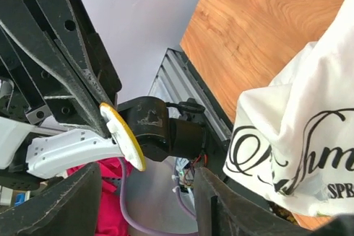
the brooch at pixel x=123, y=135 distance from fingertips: 1.7 inches
